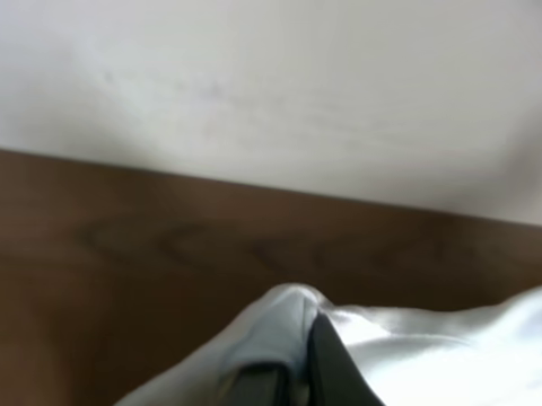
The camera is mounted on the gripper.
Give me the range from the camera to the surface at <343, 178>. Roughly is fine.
Measured from the camera, the surface at <343, 178> is 56cm away.
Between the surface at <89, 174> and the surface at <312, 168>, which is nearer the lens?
Between the surface at <312, 168> and the surface at <89, 174>, the lens is nearest to the surface at <89, 174>.
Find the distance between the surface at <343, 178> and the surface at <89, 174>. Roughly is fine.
From the surface at <343, 178> to the surface at <89, 174> it is 34cm.
